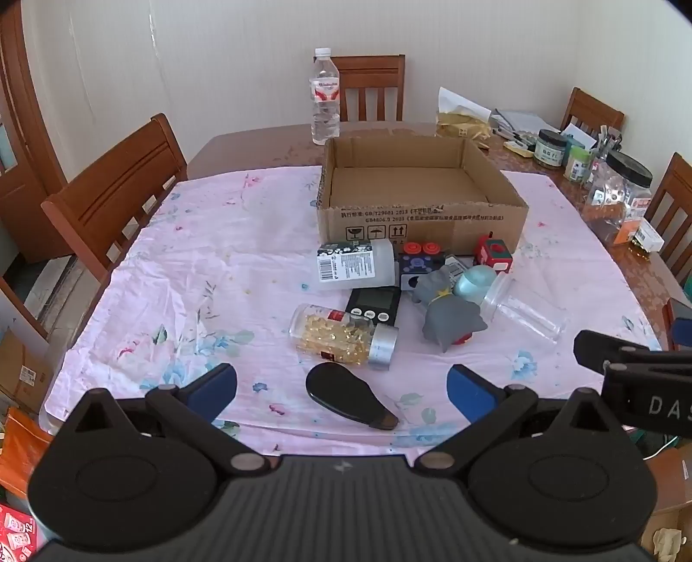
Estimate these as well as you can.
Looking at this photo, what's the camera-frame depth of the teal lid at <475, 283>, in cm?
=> 29.1 cm
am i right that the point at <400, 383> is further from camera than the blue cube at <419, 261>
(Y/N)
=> N
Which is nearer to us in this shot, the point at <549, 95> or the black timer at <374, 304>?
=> the black timer at <374, 304>
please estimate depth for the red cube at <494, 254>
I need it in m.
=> 0.316 m
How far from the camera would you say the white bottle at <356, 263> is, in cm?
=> 30.9 cm
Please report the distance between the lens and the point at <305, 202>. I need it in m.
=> 0.481 m
